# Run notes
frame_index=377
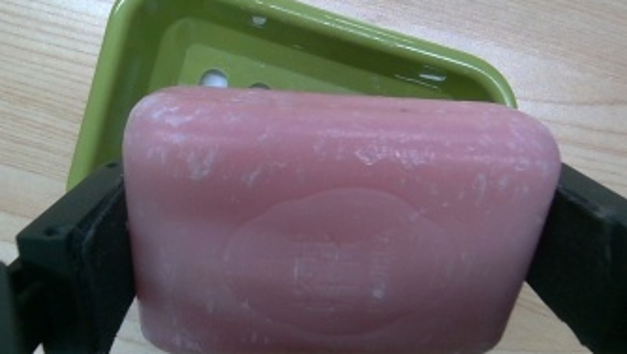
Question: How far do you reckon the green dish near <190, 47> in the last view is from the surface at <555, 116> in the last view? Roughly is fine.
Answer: about 0.14 metres

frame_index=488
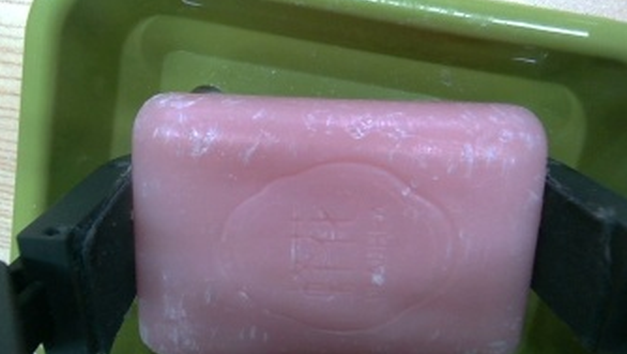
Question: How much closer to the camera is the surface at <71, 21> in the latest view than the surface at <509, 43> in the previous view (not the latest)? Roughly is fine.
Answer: 0.08 metres

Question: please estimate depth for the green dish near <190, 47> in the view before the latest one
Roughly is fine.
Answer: about 0.14 metres

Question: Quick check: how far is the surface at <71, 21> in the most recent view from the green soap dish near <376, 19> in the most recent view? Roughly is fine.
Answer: about 0.06 metres

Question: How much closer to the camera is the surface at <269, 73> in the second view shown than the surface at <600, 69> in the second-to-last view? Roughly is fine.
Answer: 0.06 metres

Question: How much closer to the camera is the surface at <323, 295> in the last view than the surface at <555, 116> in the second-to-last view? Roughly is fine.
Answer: 0.09 metres

